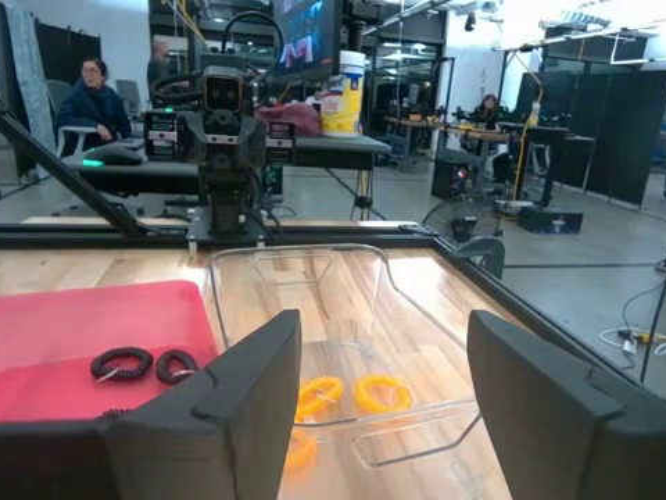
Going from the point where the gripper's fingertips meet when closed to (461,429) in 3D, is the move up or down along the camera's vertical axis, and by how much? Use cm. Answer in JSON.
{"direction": "down", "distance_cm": 12.9}

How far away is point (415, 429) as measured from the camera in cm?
36.2

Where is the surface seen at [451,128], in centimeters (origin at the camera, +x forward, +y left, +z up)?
(440.7, -117.2, 119.7)

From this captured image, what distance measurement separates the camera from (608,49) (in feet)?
15.88

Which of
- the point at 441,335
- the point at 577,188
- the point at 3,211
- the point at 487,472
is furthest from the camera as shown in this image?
the point at 577,188

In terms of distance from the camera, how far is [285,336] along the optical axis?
0.09 metres

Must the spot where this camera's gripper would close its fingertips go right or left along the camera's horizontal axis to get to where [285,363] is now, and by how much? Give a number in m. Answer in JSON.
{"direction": "left", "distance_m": 0.023}

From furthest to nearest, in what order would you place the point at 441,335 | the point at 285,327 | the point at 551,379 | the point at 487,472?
the point at 441,335, the point at 487,472, the point at 285,327, the point at 551,379

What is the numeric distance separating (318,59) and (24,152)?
2.141ft

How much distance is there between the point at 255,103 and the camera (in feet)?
2.00

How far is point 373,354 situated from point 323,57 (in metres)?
0.79

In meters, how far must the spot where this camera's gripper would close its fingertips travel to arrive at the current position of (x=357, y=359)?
0.36

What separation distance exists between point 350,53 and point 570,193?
538.4 cm

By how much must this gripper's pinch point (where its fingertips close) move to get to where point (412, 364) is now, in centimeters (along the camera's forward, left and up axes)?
(34.4, -6.7, -9.7)

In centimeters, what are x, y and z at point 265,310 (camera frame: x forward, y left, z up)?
(54.6, 8.1, -7.3)

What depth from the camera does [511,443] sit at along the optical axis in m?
0.08

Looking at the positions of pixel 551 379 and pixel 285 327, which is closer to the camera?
pixel 551 379

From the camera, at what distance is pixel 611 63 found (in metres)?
4.81

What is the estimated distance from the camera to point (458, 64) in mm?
5157

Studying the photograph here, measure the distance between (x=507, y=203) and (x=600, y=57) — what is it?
2.15 meters

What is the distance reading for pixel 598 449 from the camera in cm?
6.0

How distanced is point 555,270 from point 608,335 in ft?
3.21

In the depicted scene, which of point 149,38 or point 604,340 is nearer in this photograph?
point 604,340

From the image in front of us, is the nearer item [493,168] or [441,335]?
[441,335]

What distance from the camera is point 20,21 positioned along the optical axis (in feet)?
11.56

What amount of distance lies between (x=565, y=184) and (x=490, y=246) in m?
5.54

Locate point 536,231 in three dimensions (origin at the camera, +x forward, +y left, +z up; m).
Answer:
(4.220, -1.938, 0.178)
